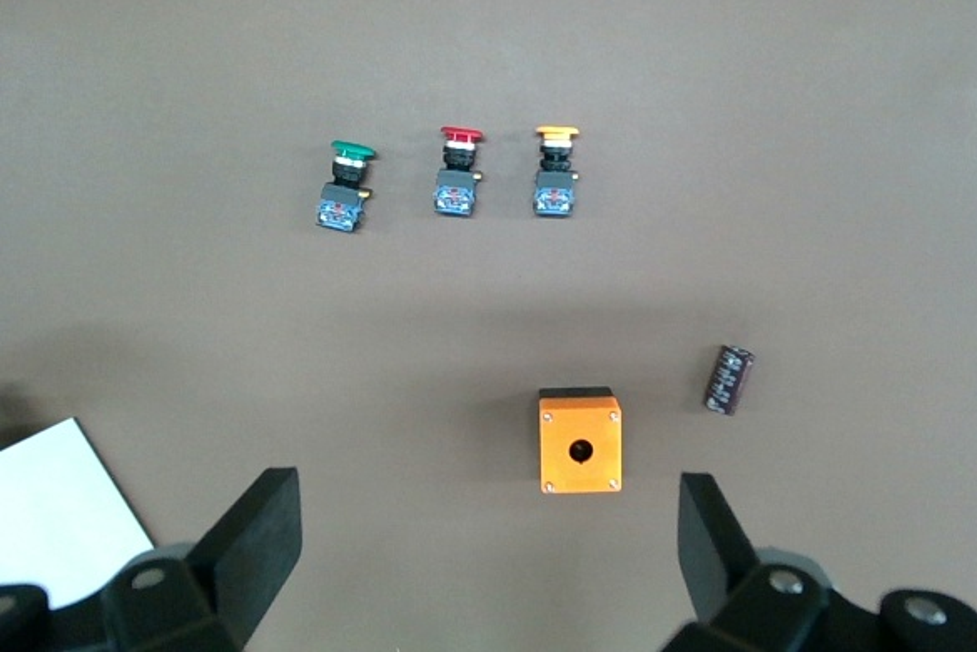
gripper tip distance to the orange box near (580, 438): 16.9 inches
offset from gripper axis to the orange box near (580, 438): 2.0 inches right; 6.0 inches down
